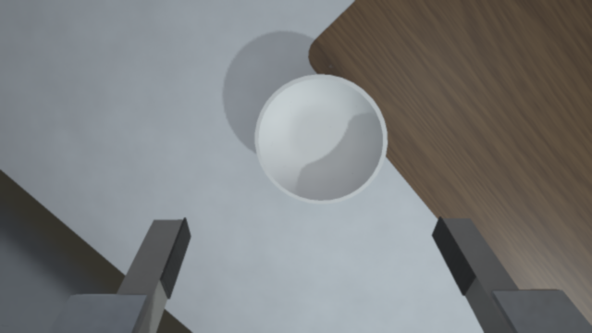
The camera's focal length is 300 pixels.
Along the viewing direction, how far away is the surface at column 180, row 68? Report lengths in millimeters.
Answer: 246 mm
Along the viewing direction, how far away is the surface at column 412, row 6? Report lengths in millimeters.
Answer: 205 mm
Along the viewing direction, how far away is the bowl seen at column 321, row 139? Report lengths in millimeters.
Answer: 241 mm
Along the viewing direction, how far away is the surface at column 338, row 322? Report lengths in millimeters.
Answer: 300 mm
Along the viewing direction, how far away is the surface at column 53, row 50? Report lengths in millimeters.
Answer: 260 mm
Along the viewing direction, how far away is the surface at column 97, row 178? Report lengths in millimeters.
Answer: 295 mm
